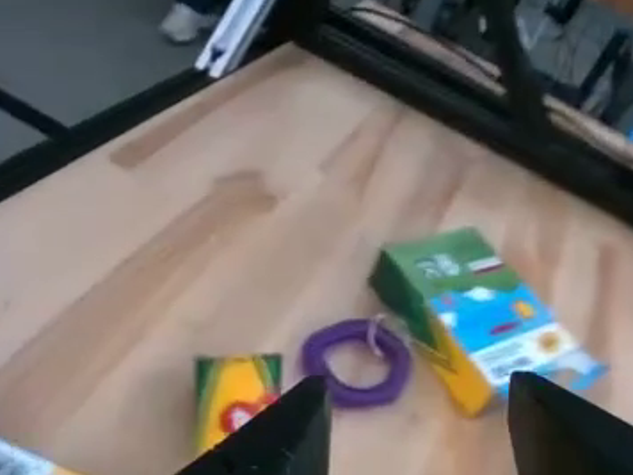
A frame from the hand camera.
1. To move the yellow Crayola pack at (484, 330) away from the middle of the image, do I slide it right or left?
(A) right
(B) left
A
2. With x growing to the right, is centre_x minus the yellow Crayola pack's x greater than zero?
(A) yes
(B) no
B
